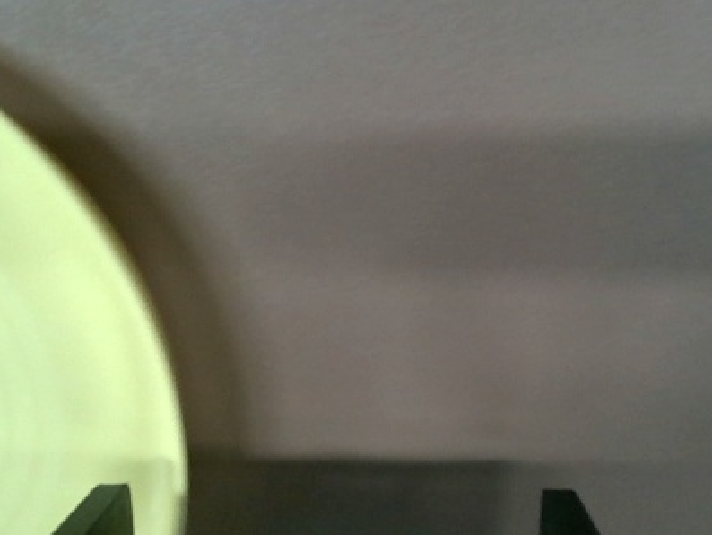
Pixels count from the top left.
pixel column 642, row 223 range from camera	14 centimetres
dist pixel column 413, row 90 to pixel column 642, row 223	6 centimetres
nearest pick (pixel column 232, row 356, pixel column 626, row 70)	pixel column 626, row 70
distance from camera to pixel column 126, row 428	16 centimetres
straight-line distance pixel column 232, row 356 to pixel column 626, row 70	10 centimetres
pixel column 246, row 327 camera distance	16 centimetres
